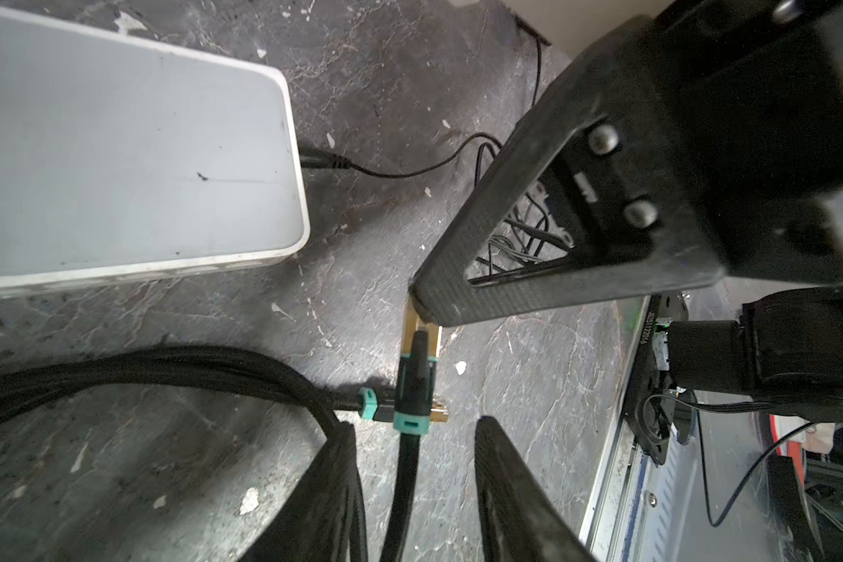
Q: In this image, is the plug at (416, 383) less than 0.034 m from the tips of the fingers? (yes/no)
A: Yes.
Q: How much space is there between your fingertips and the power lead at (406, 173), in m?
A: I'd put it at 0.133 m.
